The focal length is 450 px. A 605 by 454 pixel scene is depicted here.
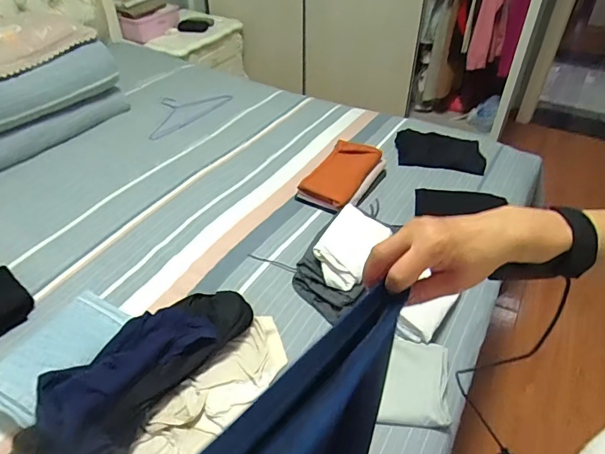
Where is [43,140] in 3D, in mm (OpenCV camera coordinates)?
(-914, -306, 1613)

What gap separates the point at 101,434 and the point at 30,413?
135 millimetres

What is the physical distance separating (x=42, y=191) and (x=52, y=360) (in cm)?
92.6

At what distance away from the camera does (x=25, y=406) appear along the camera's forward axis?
0.81 meters

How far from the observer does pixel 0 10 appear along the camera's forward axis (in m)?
1.79

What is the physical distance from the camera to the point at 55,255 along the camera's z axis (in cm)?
123.8

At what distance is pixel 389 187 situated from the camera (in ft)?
4.74

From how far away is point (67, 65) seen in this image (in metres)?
1.61

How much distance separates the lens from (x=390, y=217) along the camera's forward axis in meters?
1.35

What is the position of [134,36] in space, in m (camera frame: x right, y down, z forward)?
(-0.892, -1.015, 2.417)

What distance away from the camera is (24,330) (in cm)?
104.8

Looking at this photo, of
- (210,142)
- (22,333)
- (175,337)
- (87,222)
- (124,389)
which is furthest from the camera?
(210,142)

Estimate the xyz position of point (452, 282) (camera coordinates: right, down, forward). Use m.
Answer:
(0.118, 0.044, 0.347)

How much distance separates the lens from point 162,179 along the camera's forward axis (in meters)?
1.59

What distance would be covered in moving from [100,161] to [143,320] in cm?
105.8

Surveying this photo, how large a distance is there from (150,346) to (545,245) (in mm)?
766

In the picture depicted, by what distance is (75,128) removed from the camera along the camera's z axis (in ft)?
5.59

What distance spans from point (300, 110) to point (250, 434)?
1.74 meters

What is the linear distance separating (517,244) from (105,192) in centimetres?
174.5

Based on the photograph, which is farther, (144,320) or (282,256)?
(282,256)

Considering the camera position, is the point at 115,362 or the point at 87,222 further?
the point at 87,222

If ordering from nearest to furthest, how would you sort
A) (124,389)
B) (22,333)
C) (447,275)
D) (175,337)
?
1. (447,275)
2. (124,389)
3. (175,337)
4. (22,333)
